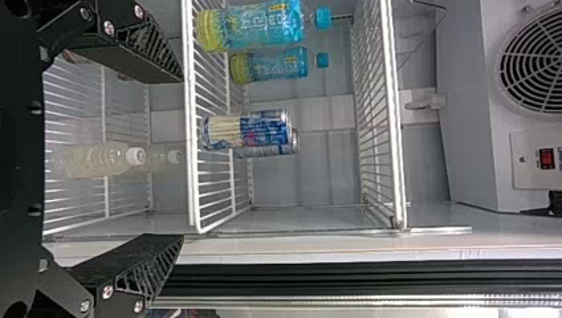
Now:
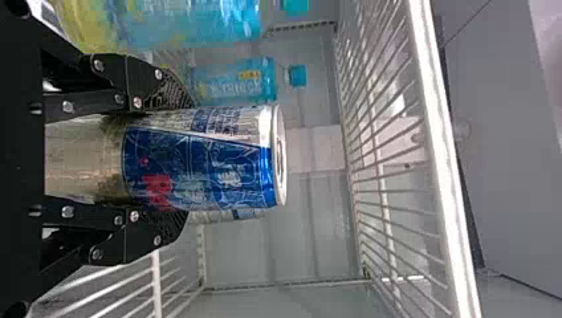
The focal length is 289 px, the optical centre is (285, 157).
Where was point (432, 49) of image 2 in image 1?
[392, 55]
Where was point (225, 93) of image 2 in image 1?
[274, 71]
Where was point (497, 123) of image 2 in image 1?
[461, 96]
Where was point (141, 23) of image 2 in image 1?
[239, 35]
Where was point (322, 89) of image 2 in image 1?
[340, 68]
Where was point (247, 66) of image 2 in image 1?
[289, 54]
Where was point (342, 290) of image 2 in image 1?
[347, 208]
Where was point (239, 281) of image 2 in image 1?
[276, 204]
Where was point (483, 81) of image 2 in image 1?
[455, 65]
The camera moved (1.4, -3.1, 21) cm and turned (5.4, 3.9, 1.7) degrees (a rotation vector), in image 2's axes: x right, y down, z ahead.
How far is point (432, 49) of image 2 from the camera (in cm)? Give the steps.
In image 1: (392, 55)
Lens distortion: small
With the camera's turn undone = (392, 55) rotated by (-5.4, -3.9, -1.7) degrees = (365, 84)
Disparity in x = 365 - 432 = -67 px
Pixels from centre = 365 - 285 = 80 px
Depth = (focal length * move right - pixels from centre * move ahead) / disparity = (289 * 1.4 - 80 * 21) / (-67) = (404.6 - 1680) / (-67) = -1275.4 / (-67) = 19.0 cm
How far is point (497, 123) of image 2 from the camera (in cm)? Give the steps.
In image 1: (461, 96)
Lens distortion: small
With the camera's turn undone = (461, 96) rotated by (-5.4, -3.9, -1.7) degrees = (431, 121)
Disparity in x = 431 - 497 = -66 px
Pixels from centre = 431 - 285 = 146 px
Depth = (focal length * move right - pixels from centre * move ahead) / disparity = (289 * 1.4 - 146 * 21) / (-66) = (404.6 - 3066) / (-66) = -2661.4 / (-66) = 40.3 cm
